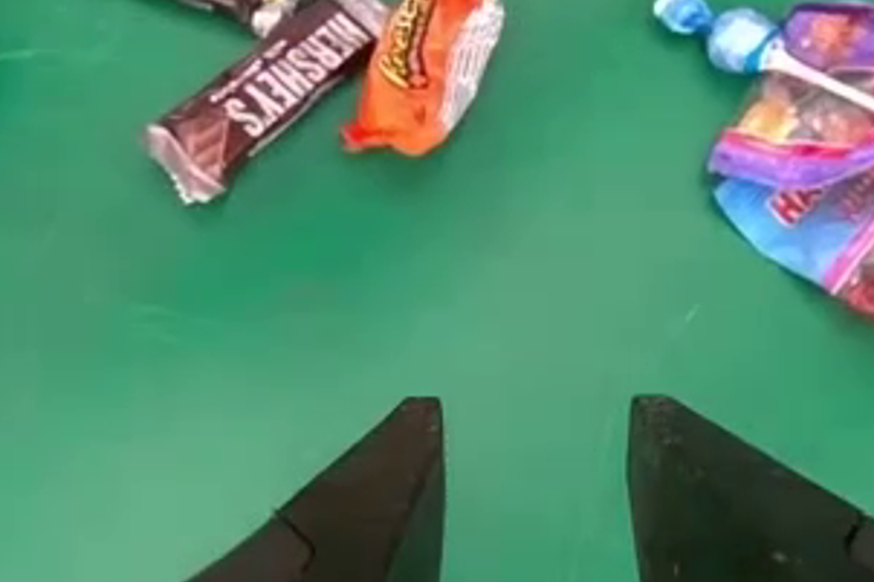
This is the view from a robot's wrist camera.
I want to know how far the chocolate bar @ (x=250, y=105) is from the camera. Roughly is fine. Don't use digits.
twenty-eight centimetres

Not the pixel distance, the real one: how far is the orange packet @ (x=444, y=27) from the chocolate bar @ (x=250, y=105)? Roughly is fine. Don't use digits.
six centimetres

Tell me the actual length of the chocolate bar @ (x=250, y=105). Roughly is fine. Don't use digits.
nine centimetres

distance from camera to the orange packet @ (x=444, y=27)? Roughly is fine. Don't use digits.
twenty-nine centimetres

